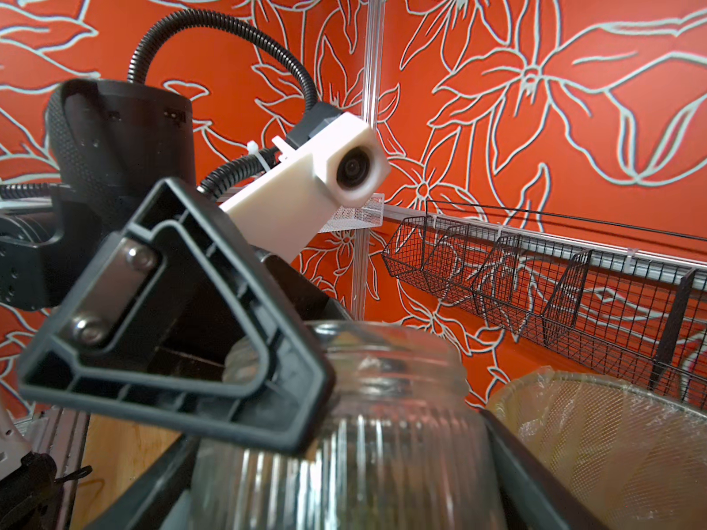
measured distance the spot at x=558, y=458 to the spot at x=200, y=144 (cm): 81.4
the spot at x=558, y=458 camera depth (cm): 37.1
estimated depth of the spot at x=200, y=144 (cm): 65.8
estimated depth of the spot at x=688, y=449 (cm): 31.3
